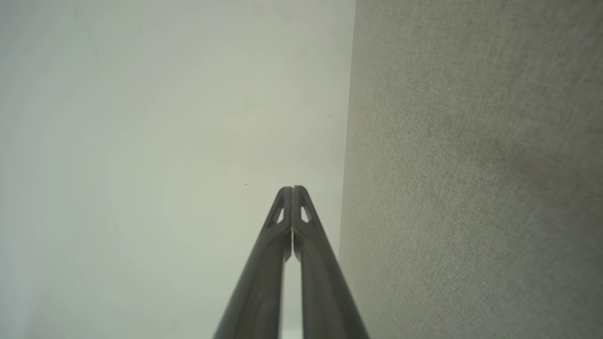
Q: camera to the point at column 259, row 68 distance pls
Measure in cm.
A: Relative to the camera, the point at column 259, row 68 sits at a depth of 44.8 cm.
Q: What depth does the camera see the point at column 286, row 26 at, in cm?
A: The distance from the camera to the point at column 286, row 26 is 41.8 cm.
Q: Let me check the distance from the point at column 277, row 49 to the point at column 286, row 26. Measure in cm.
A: From the point at column 277, row 49 to the point at column 286, row 26 it is 4.1 cm.
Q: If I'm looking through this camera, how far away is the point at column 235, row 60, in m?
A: In camera coordinates, the point at column 235, row 60 has a depth of 0.444 m.
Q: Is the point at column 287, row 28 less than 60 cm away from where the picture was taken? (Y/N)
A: Y
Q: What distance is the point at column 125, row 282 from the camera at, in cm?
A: From the lens, the point at column 125, row 282 is about 52.7 cm away.
